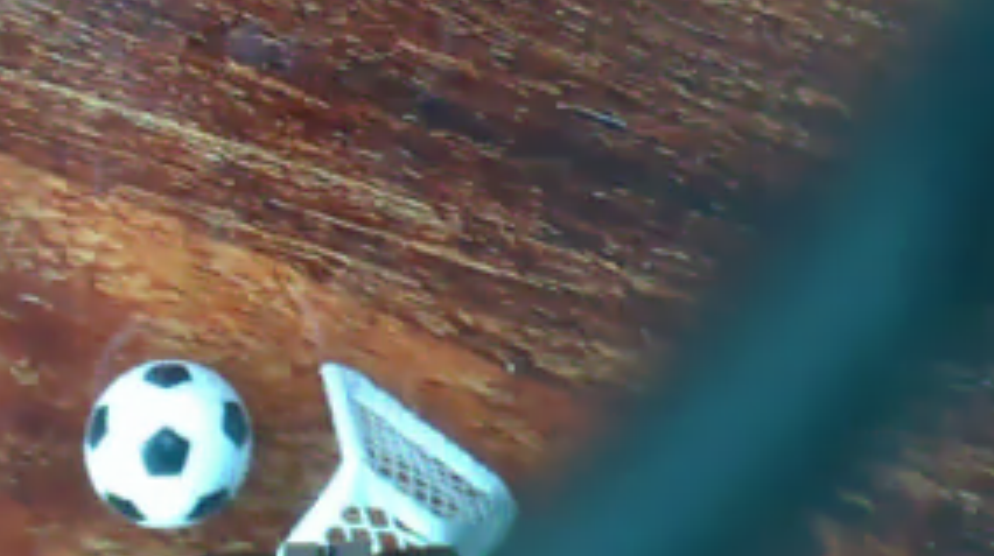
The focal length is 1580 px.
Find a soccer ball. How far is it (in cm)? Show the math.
Pixel: (173, 428)
Endpoints: (85, 444), (250, 444)
Span in pixels = 250 − 85 = 165 px
Physical span ≈ 3.5 cm
Distance = focal length × physical span ÷ span in pixels = 1580 × 3.5 ÷ 165 = 33.5 cm
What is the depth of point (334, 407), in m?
0.338
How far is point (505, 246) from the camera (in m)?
0.365
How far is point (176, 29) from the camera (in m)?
0.349
